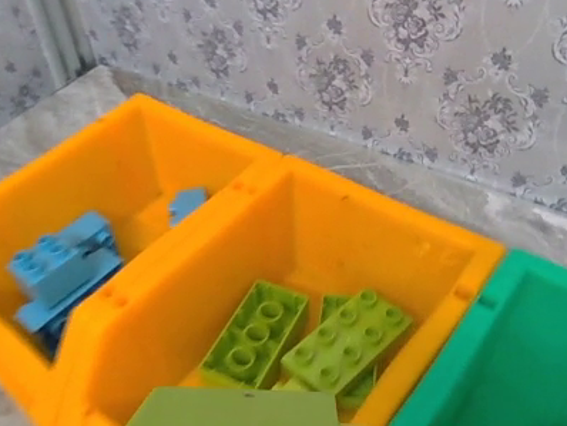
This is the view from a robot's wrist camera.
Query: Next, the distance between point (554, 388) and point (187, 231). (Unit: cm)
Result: around 18.2 centimetres
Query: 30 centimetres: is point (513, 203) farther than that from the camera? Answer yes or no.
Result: yes
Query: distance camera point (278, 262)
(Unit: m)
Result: around 0.321 metres
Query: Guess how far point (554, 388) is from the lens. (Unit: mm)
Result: around 259 millimetres
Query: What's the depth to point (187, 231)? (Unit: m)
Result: around 0.264 metres
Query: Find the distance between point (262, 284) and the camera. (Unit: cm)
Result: around 30.4 centimetres
